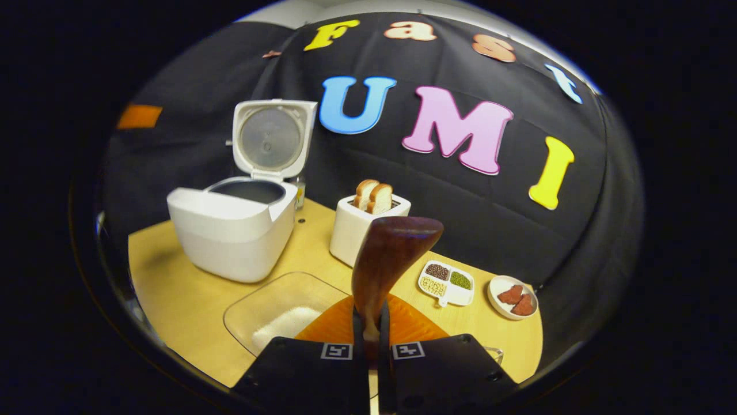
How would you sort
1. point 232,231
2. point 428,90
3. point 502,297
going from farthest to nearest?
point 428,90 > point 502,297 > point 232,231

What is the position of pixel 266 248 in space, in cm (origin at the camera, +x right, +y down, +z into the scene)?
(-17.7, 7.2, 27.6)

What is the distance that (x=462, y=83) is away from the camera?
0.452m

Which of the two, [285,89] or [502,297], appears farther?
[285,89]

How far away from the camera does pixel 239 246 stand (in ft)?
0.745

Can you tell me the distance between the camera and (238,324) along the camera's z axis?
193mm

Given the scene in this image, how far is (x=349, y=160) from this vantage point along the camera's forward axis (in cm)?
72.4

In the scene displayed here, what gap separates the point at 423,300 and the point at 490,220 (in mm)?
432

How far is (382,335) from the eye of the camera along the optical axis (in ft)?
0.251

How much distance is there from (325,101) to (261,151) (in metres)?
0.442

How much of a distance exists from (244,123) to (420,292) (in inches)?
26.70

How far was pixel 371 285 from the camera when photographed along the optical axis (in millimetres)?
89

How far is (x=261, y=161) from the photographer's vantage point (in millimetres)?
446

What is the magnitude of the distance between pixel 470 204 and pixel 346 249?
468mm

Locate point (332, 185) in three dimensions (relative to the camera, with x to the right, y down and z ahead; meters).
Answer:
(-0.161, -0.127, 0.790)

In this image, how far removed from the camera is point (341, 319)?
0.307 feet

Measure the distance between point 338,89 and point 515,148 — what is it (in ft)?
2.480

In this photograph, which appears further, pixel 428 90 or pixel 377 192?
pixel 428 90

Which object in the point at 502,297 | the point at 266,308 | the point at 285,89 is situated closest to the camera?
the point at 266,308

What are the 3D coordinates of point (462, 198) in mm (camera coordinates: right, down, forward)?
(333, -50, 599)

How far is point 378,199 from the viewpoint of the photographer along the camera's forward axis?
16.25 inches

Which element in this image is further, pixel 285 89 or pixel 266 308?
pixel 285 89

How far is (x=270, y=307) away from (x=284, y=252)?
0.194 meters
